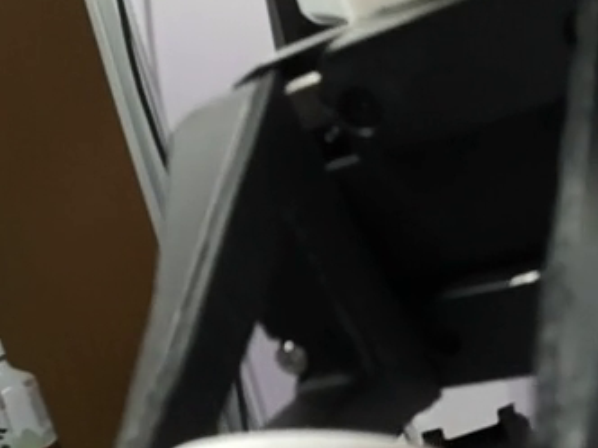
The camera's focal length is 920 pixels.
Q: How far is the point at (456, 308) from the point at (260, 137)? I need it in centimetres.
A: 4.7 centimetres
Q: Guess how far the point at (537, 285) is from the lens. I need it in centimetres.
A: 14.8 centimetres
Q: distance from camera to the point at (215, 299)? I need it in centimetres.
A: 12.0 centimetres
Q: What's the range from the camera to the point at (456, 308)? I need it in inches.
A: 6.2 inches
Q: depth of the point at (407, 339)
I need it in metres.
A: 0.163 metres
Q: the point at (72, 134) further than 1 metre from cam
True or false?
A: true
